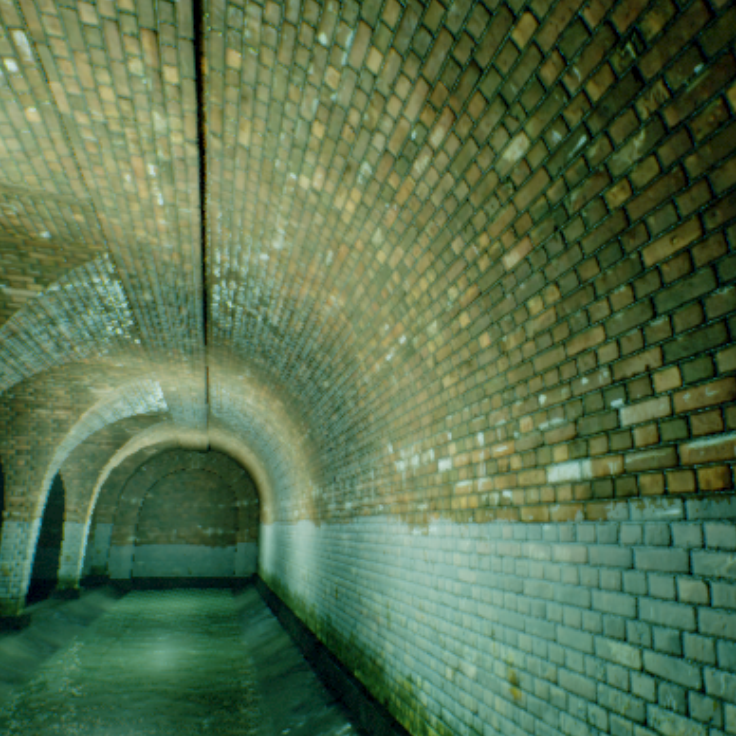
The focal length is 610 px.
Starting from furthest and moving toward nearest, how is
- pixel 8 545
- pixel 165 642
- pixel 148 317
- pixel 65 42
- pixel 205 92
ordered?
1. pixel 165 642
2. pixel 8 545
3. pixel 148 317
4. pixel 205 92
5. pixel 65 42

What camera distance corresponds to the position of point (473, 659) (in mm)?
3616

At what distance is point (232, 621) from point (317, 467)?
6517 mm

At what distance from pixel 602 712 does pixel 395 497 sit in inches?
127

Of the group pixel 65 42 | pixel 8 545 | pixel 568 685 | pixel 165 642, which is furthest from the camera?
pixel 165 642

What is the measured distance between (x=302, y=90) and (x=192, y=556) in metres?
20.5

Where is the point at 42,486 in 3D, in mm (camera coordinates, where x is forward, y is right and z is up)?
(11851, -5794, -2174)

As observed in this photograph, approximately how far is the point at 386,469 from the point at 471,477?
2072 millimetres

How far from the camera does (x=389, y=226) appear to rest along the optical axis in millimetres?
4048

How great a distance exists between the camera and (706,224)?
189cm

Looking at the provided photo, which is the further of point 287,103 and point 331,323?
point 331,323

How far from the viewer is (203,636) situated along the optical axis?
13170mm

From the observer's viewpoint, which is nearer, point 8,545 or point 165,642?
point 8,545

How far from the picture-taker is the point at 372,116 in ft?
11.2

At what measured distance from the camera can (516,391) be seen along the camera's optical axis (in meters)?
3.24

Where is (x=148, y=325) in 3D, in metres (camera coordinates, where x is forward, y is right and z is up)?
(8.23, -2.74, 0.53)

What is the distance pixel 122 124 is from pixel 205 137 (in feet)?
1.69

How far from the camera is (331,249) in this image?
16.2 ft

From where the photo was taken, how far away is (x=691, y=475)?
1969mm

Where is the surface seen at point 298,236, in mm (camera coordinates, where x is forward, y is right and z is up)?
(5122, -532, 1075)

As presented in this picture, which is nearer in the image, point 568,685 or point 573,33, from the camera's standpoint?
point 573,33

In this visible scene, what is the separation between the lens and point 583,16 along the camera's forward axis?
82.4 inches

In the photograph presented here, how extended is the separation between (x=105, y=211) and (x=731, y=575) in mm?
5184
